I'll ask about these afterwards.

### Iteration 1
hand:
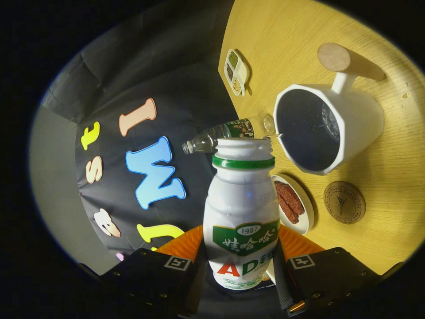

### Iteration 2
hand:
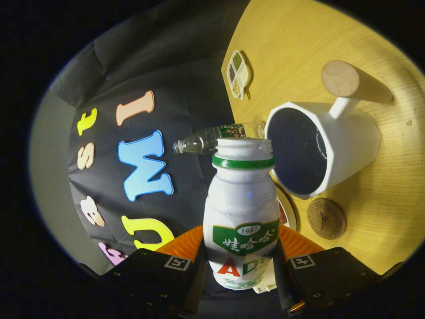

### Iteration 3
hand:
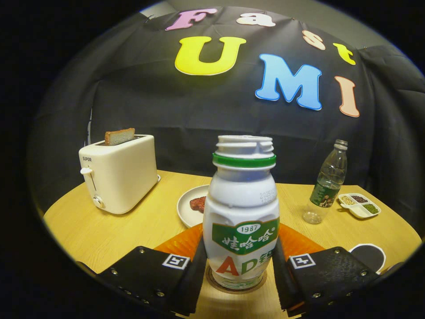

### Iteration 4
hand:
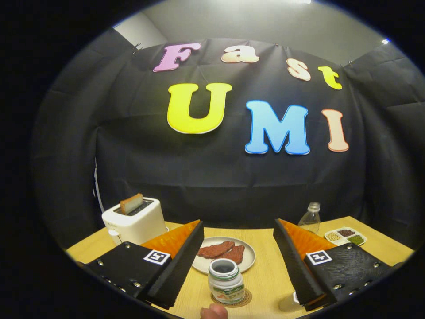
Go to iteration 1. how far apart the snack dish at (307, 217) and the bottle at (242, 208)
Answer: Straight line: 27.6 centimetres.
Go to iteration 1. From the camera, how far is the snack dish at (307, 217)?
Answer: About 24.7 centimetres.
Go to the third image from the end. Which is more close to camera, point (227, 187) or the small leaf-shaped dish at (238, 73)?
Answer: Point (227, 187), I think.
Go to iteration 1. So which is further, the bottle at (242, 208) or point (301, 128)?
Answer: Point (301, 128), by depth.
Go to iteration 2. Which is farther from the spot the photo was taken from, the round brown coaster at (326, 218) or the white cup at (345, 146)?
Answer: The round brown coaster, it's more distant.
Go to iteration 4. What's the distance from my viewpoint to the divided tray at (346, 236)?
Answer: Looks like 27.1 centimetres.
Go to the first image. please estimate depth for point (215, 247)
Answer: Somewhere near 9.0 centimetres.
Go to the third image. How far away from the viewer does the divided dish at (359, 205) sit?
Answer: Roughly 24.4 centimetres.
